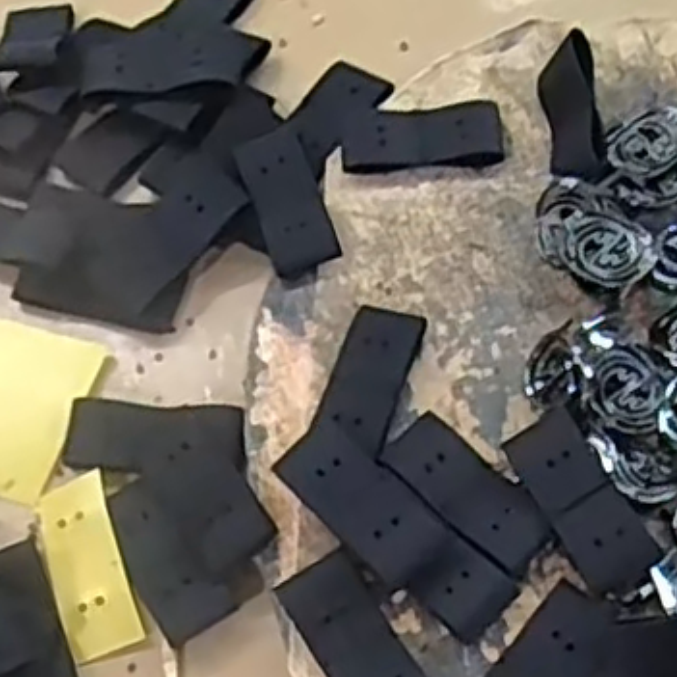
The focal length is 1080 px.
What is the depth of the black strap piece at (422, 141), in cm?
40.8
